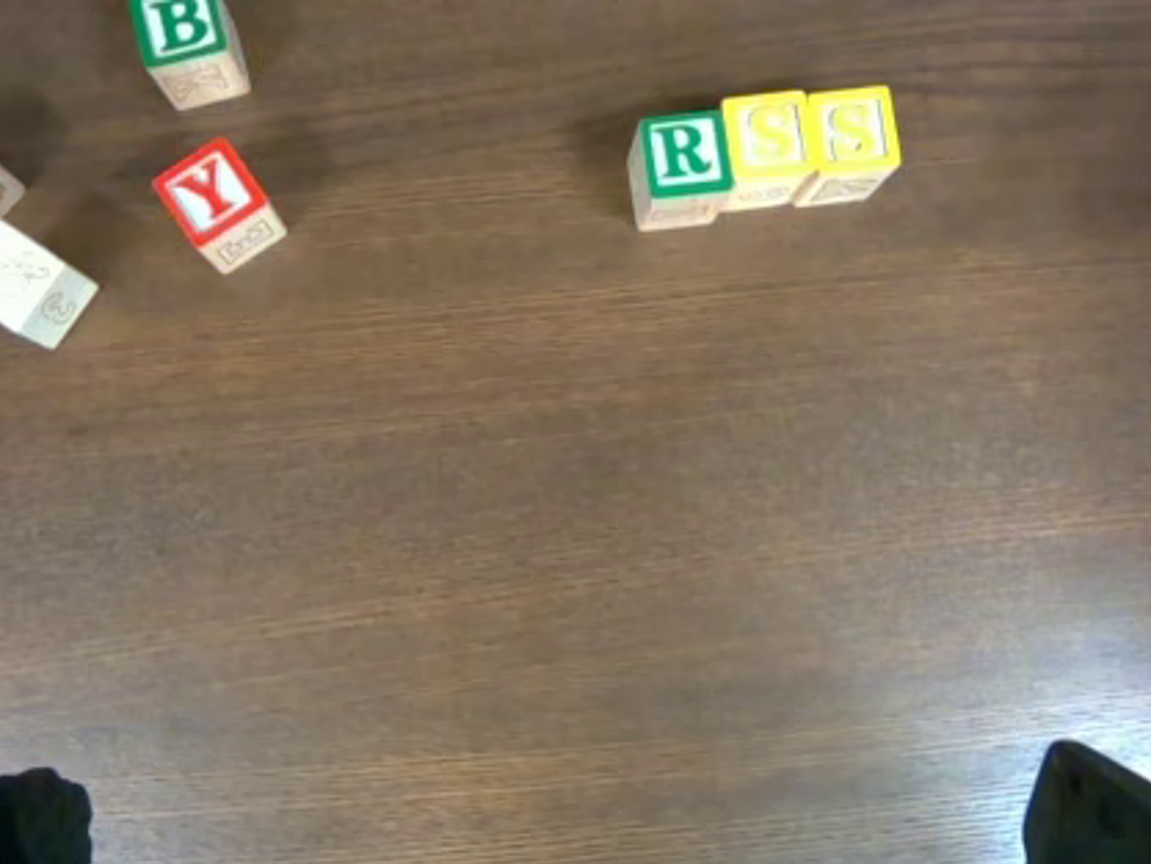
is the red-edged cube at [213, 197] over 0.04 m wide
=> No.
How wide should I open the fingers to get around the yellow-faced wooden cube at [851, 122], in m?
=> 0.032 m.
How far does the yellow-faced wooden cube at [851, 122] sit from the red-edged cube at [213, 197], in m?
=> 0.225 m.
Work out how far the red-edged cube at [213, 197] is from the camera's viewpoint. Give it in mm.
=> 309 mm.
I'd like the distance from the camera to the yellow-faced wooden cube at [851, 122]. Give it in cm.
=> 31.6 cm.
